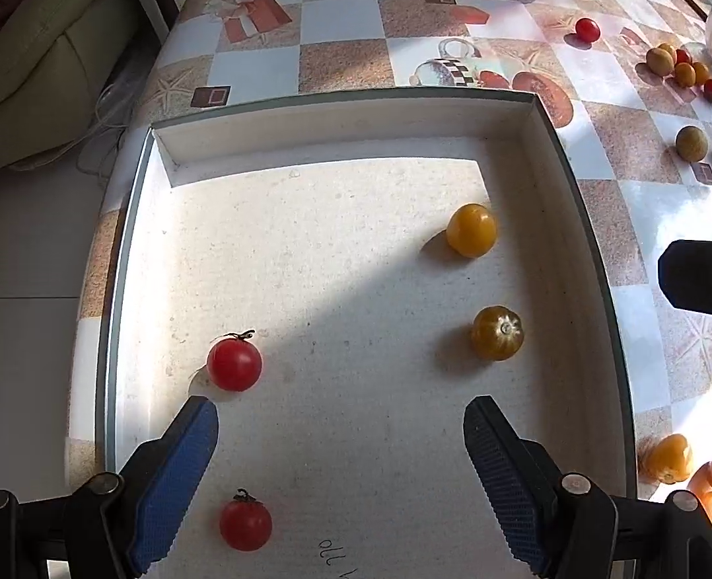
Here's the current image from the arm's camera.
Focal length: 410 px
<question>What's the z-distance of the shallow white tray at (x=337, y=127) from the camera, in centimetres?</question>
<answer>20.7</answer>
<question>Tell me the distance from the camera to the striped orange tomato at (x=497, y=333). (Unit: centimetres)</question>
<answer>15.5</answer>
<question>Give the depth of the plain yellow tomato at (x=470, y=231) relative to the camera. (Unit: centimetres)</question>
<answer>17.3</answer>
<question>need distance the plain yellow tomato at (x=470, y=231) to the shallow white tray at (x=337, y=127)
(Unit: centimetres)</question>
<answer>9.2</answer>
<question>Which is farther away in this picture, point (x=348, y=498) or point (x=41, y=361)?</question>
<answer>point (x=41, y=361)</answer>
<question>Who is nearer to the camera, point (x=635, y=171) or point (x=345, y=569)?</question>
<answer>point (x=345, y=569)</answer>
<question>How far into the scene is the red cherry tomato at (x=246, y=523), counting from the camera, in centimetres?</question>
<answer>13.6</answer>
<question>is point (x=287, y=218) further away than 9cm from cam</question>
<answer>Yes</answer>
